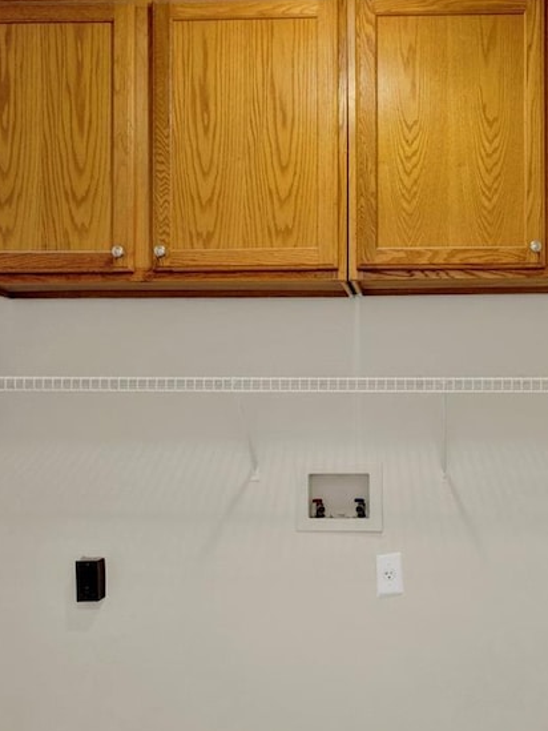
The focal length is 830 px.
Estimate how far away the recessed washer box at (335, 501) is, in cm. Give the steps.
Edge pixels: (300, 501), (381, 501)
Real size ≈ 24.9 cm
Size in the image = 381 − 300 = 81 px
Depth = focal length × real size ÷ size in the image = 830 × 24.9 ÷ 81 = 255.1 cm
